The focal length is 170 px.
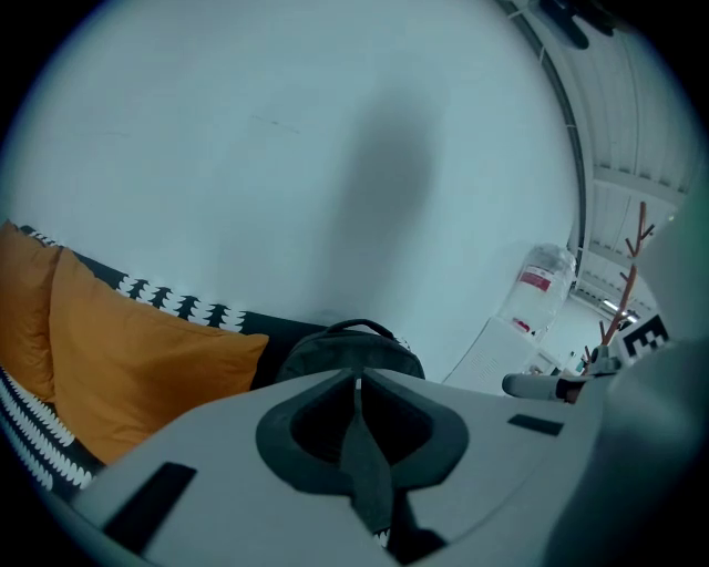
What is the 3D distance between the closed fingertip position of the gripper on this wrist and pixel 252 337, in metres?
0.23

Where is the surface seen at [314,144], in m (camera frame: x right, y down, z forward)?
(-0.079, -0.262, 0.252)

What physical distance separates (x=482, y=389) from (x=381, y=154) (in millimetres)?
1092

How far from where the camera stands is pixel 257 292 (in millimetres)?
330

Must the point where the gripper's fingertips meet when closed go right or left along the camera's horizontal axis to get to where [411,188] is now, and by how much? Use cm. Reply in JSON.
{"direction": "right", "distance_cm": 11.8}

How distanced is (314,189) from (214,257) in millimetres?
237

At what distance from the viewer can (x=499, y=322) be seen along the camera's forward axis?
2.298ft

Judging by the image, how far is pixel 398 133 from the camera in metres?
0.28

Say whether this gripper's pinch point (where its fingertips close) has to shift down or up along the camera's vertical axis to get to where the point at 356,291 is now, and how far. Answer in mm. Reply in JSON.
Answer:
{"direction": "up", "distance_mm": 38}

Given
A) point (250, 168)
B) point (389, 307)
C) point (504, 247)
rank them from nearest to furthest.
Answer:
point (250, 168) < point (389, 307) < point (504, 247)

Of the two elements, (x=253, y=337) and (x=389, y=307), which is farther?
(x=389, y=307)

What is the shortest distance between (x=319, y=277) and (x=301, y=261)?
0.171 ft

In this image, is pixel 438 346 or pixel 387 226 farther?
pixel 438 346

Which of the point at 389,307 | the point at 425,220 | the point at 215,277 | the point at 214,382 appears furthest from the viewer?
the point at 389,307

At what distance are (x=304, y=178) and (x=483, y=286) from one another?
731mm

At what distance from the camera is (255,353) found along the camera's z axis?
23.9 cm

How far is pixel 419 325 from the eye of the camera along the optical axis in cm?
54.4

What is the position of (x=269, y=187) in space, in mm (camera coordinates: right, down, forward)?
(-159, -179, 261)

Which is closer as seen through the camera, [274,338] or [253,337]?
[253,337]

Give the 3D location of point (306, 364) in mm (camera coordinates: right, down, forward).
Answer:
(-90, 142, 277)

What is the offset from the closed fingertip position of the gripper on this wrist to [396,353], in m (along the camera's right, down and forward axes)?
(0.073, 0.089, 0.220)

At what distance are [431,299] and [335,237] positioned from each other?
0.36 m

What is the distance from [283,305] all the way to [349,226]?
22.7 centimetres

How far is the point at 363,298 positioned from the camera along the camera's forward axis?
424 millimetres

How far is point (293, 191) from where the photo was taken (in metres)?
0.28

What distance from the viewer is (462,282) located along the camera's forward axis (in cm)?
53.7

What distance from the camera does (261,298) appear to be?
1.106 feet
